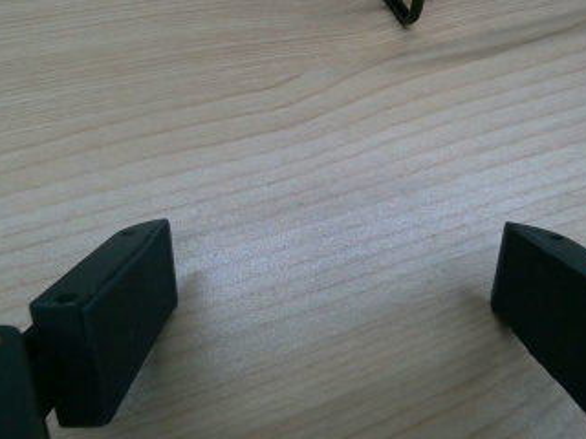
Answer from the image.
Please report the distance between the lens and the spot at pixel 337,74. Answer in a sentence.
The z-distance from the camera to the spot at pixel 337,74 is 14.1 cm.
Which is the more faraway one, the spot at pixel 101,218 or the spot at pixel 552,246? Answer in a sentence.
In this photo, of the spot at pixel 101,218 and the spot at pixel 552,246, the more distant one is the spot at pixel 101,218.
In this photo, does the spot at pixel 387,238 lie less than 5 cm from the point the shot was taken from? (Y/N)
N
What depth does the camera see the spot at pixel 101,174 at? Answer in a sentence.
The distance from the camera to the spot at pixel 101,174 comes out to 12.1 cm.
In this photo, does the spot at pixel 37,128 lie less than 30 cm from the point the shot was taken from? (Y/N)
Y
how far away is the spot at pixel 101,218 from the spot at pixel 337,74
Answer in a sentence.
As the crow flies, the spot at pixel 337,74 to the spot at pixel 101,218 is 9.1 cm.
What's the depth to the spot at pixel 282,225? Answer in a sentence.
The spot at pixel 282,225 has a depth from the camera of 11.3 cm.
